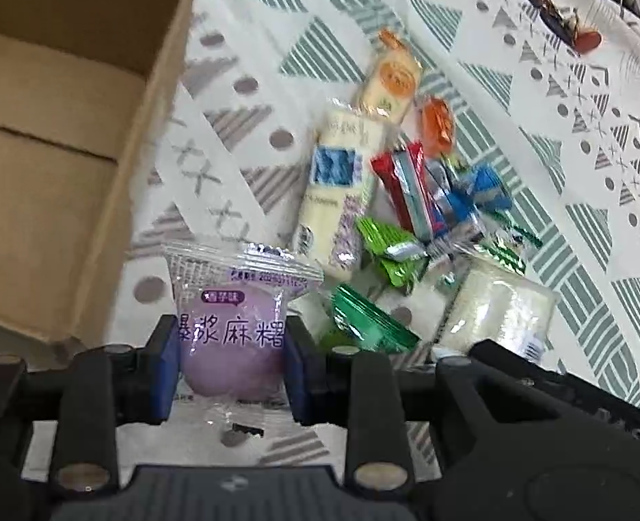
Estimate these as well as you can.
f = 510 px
Give the 3D distance separating the point at <22, 54> and the point at <207, 340>. Answer in m. 0.248
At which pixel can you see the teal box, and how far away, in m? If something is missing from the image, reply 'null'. null
Find a soft purple mochi packet. Give the pixel, then the depth in m. If something is missing from the image, reply 'null'. <235, 333>, 0.133 m
Checking: how far is the point at <0, 68> from my camera right now, in m? 0.249
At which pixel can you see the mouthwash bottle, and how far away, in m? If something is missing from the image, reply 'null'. null
